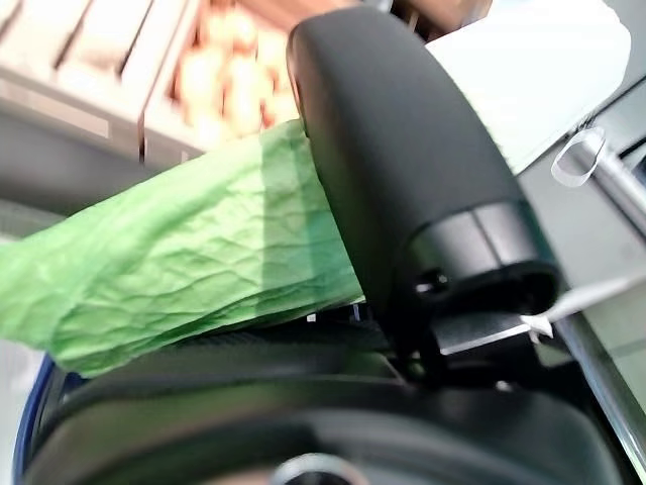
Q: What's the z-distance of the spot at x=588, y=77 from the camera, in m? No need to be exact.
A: 0.14 m
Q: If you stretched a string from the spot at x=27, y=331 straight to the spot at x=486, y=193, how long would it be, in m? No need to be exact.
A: 0.11 m
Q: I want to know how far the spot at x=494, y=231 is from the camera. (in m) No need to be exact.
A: 0.05 m
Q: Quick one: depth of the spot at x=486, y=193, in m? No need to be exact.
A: 0.05 m
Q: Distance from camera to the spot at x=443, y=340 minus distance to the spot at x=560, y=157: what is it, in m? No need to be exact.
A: -1.17 m
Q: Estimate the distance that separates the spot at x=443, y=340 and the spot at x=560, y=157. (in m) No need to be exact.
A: 1.53 m
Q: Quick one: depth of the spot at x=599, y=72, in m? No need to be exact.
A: 0.14 m
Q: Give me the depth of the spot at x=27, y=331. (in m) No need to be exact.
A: 0.08 m
